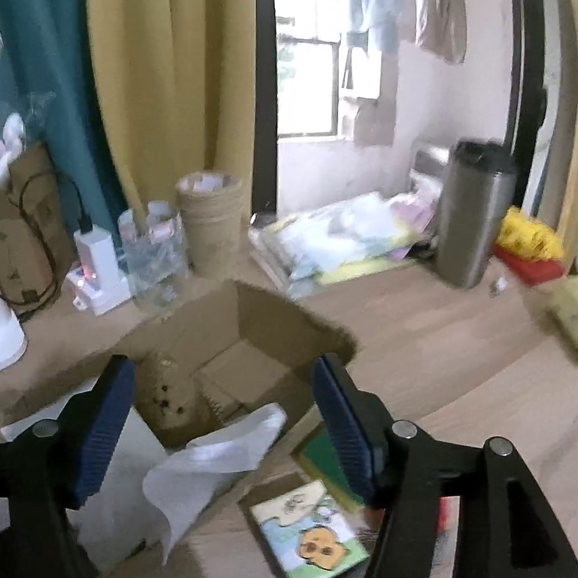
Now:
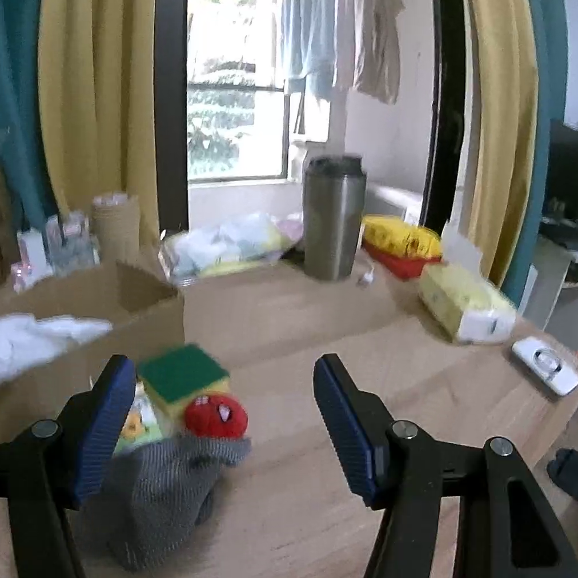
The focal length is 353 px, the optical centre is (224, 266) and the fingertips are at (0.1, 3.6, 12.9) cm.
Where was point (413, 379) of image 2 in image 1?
[566, 419]
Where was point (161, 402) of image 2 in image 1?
[347, 500]
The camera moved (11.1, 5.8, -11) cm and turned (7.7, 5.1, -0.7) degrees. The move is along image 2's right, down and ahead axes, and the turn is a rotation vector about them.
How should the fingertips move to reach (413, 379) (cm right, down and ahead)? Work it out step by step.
Match in image 1: (566, 419)
Lens distortion: too large to triangulate
Depth ≈ 29.8 cm
Right of the camera ≈ 18.6 cm
Down from the camera ≈ 11.1 cm
Offset = (right, down, depth) - fingertips = (18.6, 11.1, 29.8) - (0.1, 3.6, 12.9) = (18.5, 7.5, 16.9) cm
If I closed now, would that point be between the fingertips? no
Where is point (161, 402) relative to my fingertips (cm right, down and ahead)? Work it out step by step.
Match in image 1: (347, 500)
Lens distortion: too large to triangulate
Depth ≈ 27.3 cm
Right of the camera ≈ -5.1 cm
Down from the camera ≈ 11.3 cm
Offset = (right, down, depth) - fingertips = (-5.1, 11.3, 27.3) - (0.1, 3.6, 12.9) = (-5.2, 7.7, 14.4) cm
If I closed now, would that point be between the fingertips? no
